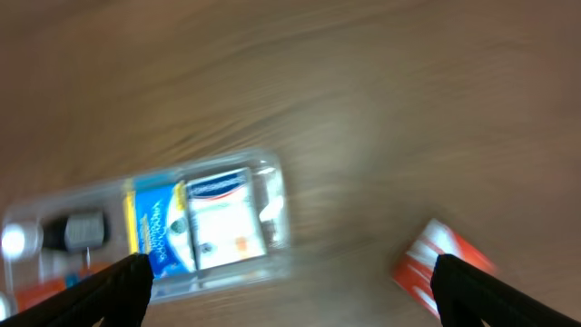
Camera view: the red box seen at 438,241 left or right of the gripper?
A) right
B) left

A

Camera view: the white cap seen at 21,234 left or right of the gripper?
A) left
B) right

A

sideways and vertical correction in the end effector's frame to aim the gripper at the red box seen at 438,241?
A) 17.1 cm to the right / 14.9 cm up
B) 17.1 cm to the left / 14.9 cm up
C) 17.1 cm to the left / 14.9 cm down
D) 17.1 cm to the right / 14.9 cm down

D

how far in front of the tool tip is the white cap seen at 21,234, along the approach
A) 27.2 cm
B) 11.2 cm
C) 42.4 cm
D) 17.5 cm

D

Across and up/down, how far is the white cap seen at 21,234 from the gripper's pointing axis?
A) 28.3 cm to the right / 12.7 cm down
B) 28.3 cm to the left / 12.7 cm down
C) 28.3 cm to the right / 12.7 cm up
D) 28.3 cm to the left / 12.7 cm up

B

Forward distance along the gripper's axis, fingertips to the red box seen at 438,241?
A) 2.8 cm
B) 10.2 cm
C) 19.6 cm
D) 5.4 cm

C

